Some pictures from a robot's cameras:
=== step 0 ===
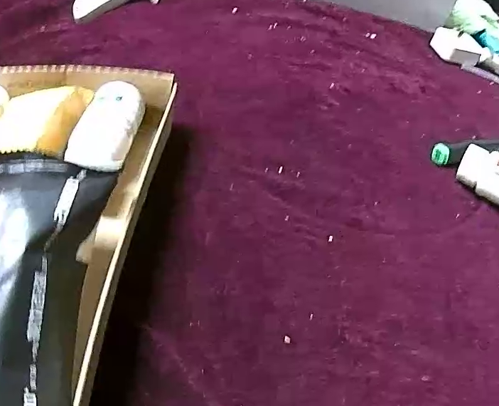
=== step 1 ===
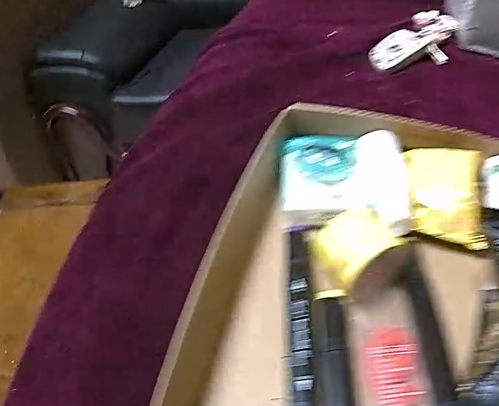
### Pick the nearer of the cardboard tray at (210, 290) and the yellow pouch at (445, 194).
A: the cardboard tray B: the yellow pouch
A

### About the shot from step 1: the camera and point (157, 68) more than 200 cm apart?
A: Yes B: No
B

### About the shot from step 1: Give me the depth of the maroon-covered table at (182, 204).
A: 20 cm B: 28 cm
B

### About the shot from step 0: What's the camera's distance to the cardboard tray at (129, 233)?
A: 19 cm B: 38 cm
A

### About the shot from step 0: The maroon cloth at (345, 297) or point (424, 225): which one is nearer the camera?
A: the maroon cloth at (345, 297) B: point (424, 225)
A

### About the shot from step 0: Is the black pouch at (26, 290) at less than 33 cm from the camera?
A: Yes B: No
A

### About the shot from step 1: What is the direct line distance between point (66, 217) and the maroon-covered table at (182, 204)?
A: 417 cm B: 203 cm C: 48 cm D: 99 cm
C

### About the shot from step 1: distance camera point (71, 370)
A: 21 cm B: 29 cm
A

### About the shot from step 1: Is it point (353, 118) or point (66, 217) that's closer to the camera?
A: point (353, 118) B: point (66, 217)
A

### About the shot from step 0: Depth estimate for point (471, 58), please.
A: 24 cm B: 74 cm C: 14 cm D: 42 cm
D

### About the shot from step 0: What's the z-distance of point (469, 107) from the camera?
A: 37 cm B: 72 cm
A

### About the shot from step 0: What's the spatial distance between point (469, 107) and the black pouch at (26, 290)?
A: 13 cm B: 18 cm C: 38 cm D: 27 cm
C

